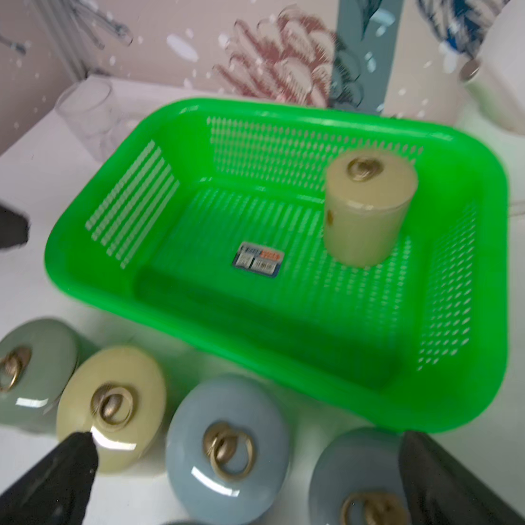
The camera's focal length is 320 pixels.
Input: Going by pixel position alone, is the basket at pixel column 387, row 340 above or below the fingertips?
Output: above
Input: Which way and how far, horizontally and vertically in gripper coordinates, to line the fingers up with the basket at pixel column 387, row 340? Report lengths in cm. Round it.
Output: right: 14 / down: 11
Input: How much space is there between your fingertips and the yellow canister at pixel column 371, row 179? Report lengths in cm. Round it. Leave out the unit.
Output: 25
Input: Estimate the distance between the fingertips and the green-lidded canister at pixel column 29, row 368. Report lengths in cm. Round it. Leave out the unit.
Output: 22
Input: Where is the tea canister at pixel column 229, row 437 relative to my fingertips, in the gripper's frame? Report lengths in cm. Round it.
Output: left: 1 / down: 8 / forward: 7
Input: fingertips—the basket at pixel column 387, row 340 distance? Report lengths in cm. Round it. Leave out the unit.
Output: 25
